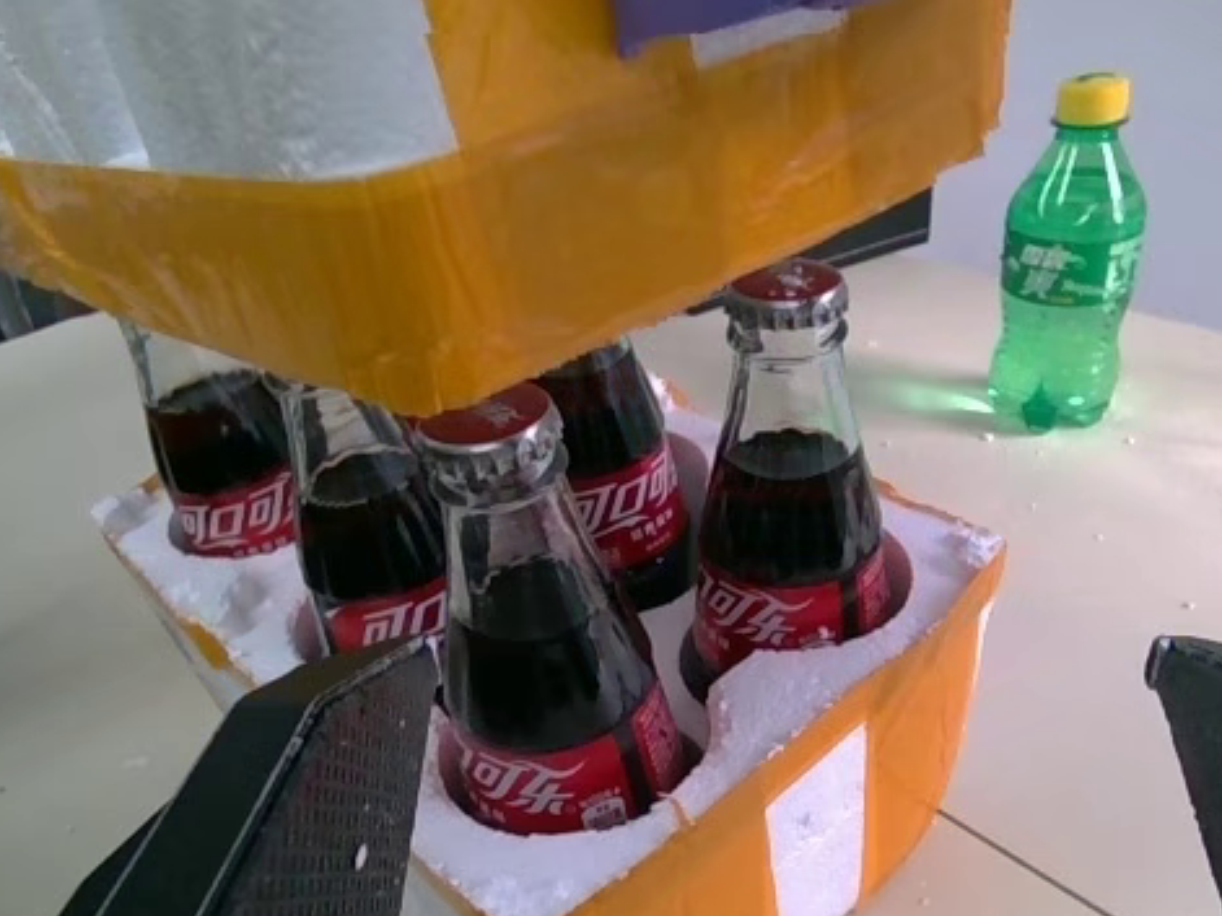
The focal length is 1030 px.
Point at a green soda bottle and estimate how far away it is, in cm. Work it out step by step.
Location: (1067, 258)
Edge pixels: (1052, 427), (1091, 74)
Size in pixels = sqrt((1091 - 1052)^2 + (427 - 74)^2) = 355 px
Physical size ≈ 16.1 cm
Distance = focal length * physical size / size in pixels = 1030 * 16.1 / 355 = 46.7 cm
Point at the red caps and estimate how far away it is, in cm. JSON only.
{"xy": [792, 294], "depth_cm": 21.9}
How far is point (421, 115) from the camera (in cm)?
12.2
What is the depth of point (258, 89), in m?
0.123
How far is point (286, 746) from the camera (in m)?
0.071
